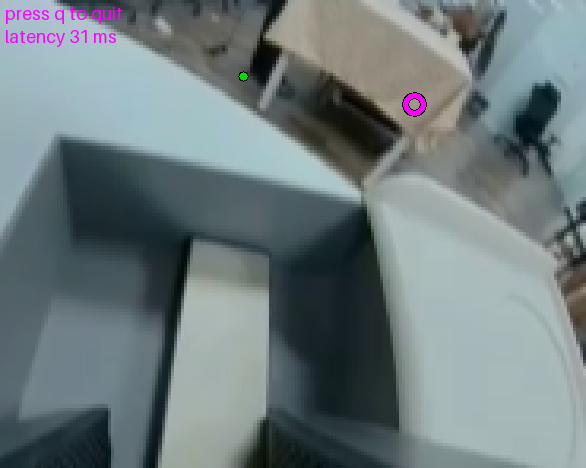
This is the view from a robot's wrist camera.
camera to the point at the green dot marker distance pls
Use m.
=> 2.02 m
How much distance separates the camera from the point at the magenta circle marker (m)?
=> 1.43 m
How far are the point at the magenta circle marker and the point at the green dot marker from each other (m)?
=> 1.13 m
